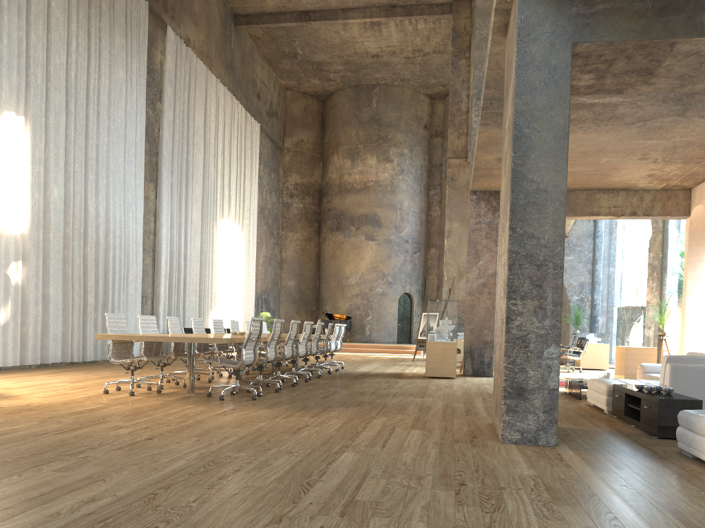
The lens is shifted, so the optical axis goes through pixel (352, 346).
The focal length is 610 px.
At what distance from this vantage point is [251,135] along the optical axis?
22.3 meters

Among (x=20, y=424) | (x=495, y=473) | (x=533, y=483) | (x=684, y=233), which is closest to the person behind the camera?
(x=533, y=483)

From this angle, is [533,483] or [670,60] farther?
[670,60]

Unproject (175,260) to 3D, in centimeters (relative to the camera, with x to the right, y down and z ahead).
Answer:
(-481, -232, 1640)

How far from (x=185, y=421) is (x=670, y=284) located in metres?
23.1

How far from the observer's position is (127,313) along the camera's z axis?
1428 cm

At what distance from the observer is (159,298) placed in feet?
51.8

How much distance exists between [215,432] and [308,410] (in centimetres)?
173

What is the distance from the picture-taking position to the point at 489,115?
8.17 m

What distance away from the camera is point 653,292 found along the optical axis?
1606cm

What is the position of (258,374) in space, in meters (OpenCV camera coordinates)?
(-1.79, 0.55, 11.52)

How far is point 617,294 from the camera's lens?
2786cm

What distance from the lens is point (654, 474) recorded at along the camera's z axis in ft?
13.2

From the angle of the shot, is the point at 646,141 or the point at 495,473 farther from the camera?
the point at 646,141

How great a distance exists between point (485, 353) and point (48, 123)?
9533mm

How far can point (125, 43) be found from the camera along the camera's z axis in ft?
45.0

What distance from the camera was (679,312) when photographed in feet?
88.4

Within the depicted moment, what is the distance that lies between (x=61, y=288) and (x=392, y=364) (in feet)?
27.4

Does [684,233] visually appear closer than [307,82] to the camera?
No

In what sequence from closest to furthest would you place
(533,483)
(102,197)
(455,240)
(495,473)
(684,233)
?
(533,483) < (495,473) < (102,197) < (455,240) < (684,233)

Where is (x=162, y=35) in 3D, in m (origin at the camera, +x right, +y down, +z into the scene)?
(-4.96, -8.10, 15.77)

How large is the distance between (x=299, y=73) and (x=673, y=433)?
23.9 m

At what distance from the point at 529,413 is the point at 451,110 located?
658 inches
